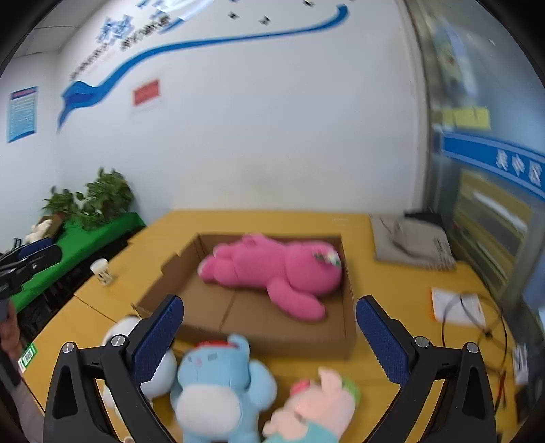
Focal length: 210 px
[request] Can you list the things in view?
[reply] Plush toys, an open brown box, a yellow table, two dark gripper fingers, a green plant, a grey cloth-like item, a black cable and a white wall with blue decoration.
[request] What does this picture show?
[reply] A gripper's two dark fingers reach over a yellow table with a pink plush toy in an open brown box and more plush toys in front of it.
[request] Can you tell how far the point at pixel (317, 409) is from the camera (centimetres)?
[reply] 18.4
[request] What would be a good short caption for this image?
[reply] Gripper above plush toys and a box
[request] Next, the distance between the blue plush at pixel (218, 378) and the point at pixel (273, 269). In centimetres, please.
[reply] 27.5
